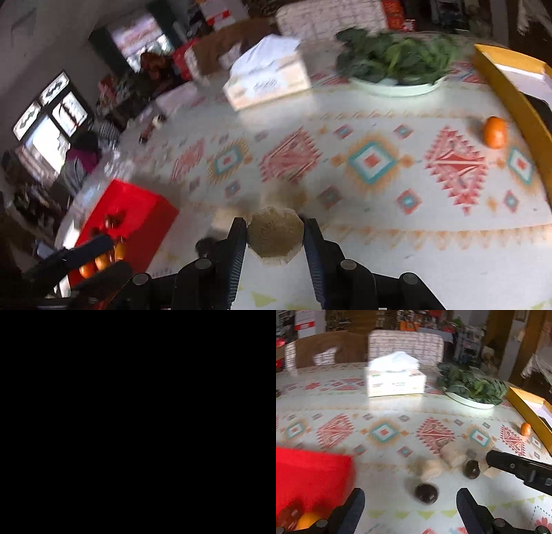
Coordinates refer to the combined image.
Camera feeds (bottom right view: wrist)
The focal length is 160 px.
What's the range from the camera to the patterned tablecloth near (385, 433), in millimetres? 274
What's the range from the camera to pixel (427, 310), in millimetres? 2486
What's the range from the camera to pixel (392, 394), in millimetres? 379
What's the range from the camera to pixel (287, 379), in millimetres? 469
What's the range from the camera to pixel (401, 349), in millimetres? 811
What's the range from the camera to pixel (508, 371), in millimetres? 2518
